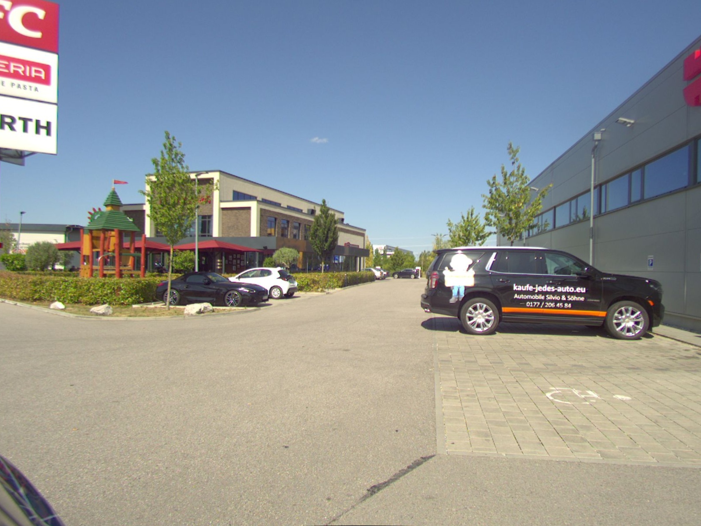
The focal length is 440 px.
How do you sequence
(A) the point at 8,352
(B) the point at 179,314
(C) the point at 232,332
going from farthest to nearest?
(B) the point at 179,314
(C) the point at 232,332
(A) the point at 8,352

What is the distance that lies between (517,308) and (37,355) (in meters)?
9.23

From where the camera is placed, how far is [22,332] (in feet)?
34.3

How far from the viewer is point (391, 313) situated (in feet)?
46.5

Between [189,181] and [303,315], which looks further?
[189,181]

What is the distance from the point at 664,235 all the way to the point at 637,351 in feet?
17.9

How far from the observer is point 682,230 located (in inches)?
416

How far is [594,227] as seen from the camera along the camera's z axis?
53.4ft

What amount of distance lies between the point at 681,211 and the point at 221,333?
11.5 m

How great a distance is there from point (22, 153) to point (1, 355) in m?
35.3

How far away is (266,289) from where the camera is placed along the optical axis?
20.7 meters

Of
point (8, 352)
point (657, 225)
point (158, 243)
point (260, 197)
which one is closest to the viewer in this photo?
point (8, 352)

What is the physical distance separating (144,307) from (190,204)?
426 centimetres

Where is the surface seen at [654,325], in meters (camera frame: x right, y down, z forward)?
(6.41, 1.29, 9.06)

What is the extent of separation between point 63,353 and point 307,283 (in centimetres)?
1819

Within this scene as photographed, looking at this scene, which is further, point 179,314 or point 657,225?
point 179,314

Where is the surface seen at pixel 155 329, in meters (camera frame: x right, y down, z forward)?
(-4.85, 1.61, 11.02)

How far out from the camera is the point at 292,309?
53.1 ft

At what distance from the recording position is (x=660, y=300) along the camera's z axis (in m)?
8.74

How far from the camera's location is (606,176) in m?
15.4

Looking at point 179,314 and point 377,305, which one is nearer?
point 179,314

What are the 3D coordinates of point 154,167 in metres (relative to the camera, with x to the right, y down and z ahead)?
(-6.59, -3.12, 14.83)

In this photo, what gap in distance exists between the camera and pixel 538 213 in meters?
14.1
